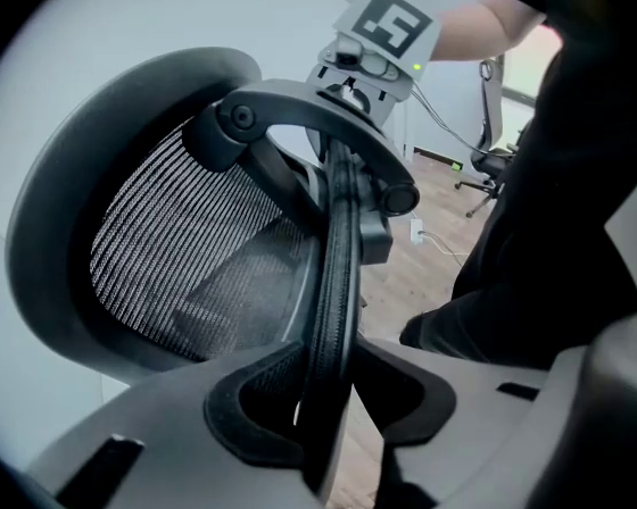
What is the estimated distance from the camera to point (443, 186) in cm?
143.7

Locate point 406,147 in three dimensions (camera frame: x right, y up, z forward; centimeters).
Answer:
(102.8, 130.1, 172.0)

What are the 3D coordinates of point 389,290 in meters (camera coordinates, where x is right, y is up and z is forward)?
(0.474, -0.239, 1.072)

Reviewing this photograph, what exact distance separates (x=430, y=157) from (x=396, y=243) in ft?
4.809

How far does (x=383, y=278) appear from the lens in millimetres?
1132

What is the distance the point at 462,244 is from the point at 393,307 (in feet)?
2.473

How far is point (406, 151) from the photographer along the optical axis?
174.9 cm

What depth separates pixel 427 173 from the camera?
5.283 feet

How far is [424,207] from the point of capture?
136.2 cm

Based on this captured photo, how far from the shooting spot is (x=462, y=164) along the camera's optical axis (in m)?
1.465

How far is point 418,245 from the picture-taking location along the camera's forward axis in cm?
118.1

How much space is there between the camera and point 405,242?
48.58 inches

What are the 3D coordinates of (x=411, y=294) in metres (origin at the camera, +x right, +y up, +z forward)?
(0.602, -0.261, 1.006)

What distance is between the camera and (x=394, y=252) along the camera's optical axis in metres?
1.217
